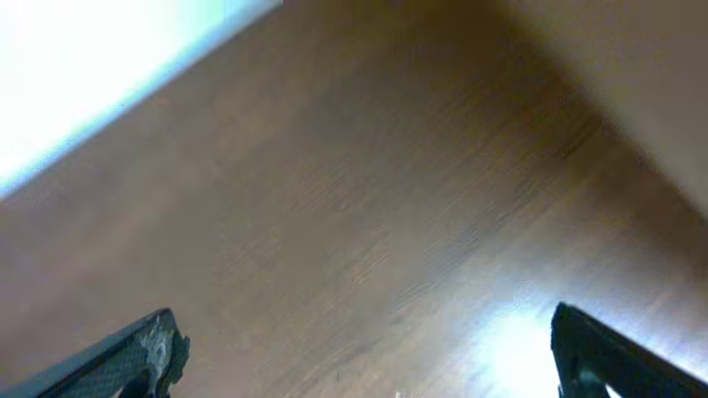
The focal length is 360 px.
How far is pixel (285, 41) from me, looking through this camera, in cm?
Pixel (285, 41) is at a depth of 45.4 cm.
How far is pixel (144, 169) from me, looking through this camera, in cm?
Pixel (144, 169) is at a depth of 41.8 cm.
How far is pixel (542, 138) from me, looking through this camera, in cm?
Pixel (542, 138) is at a depth of 44.5 cm.
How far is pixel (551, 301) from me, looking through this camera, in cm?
Pixel (551, 301) is at a depth of 41.1 cm.
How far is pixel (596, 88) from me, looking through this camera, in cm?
Pixel (596, 88) is at a depth of 45.9 cm.
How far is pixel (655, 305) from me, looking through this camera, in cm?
Pixel (655, 305) is at a depth of 41.5 cm.
